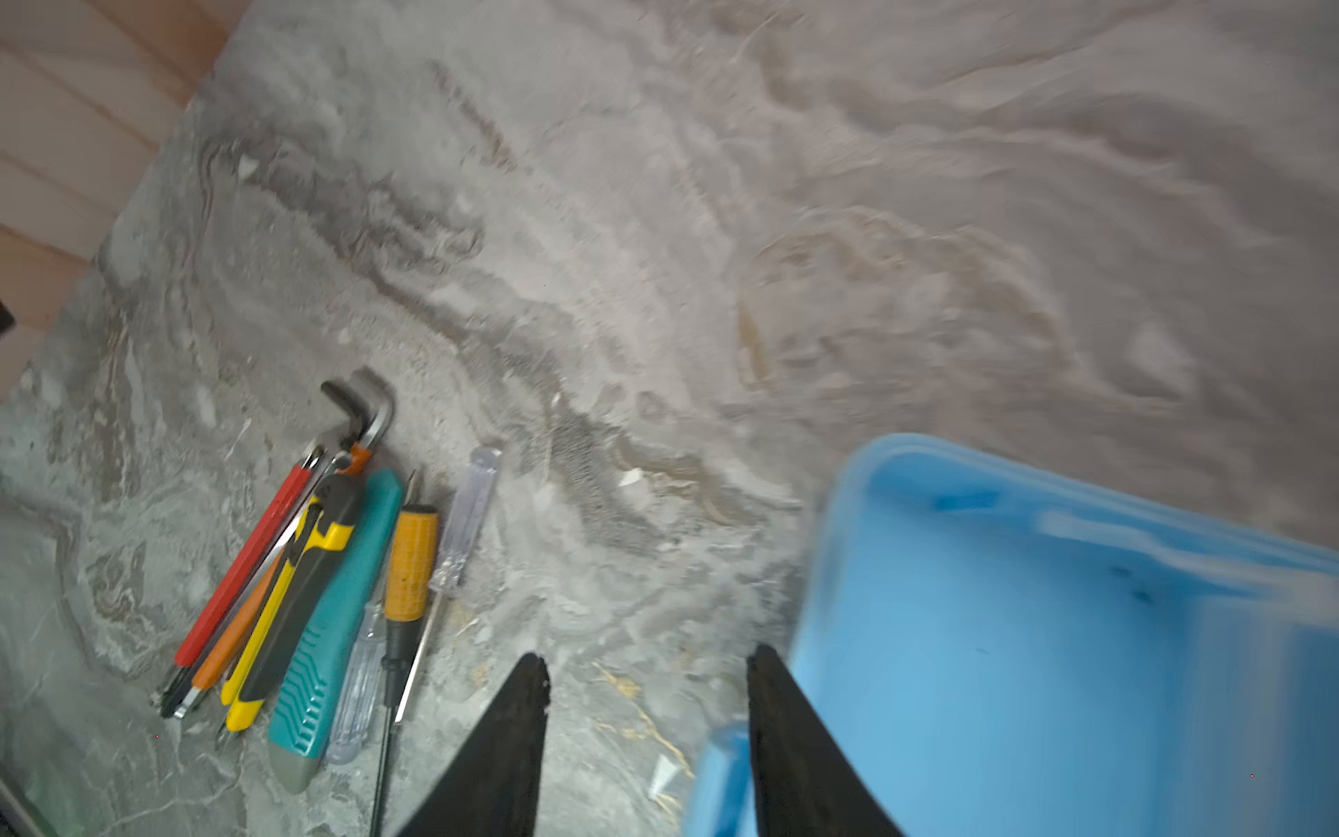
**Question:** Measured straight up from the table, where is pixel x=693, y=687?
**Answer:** 0.000 m.

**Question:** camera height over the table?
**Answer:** 0.249 m.

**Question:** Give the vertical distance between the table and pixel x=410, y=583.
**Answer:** 0.018 m.

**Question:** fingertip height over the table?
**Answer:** 0.148 m.

